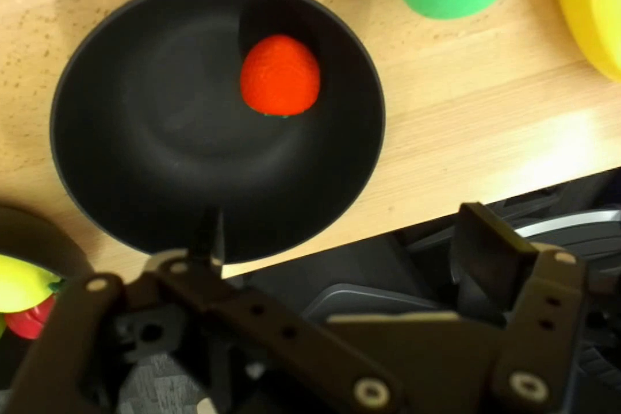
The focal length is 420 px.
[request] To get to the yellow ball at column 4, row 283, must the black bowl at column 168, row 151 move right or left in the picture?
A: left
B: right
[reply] A
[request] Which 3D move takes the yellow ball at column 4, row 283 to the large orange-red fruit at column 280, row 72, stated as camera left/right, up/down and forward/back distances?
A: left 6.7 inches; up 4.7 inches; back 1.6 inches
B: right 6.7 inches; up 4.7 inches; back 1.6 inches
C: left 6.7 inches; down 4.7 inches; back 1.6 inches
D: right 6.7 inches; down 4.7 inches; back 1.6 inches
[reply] B
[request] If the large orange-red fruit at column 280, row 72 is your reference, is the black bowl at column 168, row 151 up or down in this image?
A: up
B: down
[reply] B
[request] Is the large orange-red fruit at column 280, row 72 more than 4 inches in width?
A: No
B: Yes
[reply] A
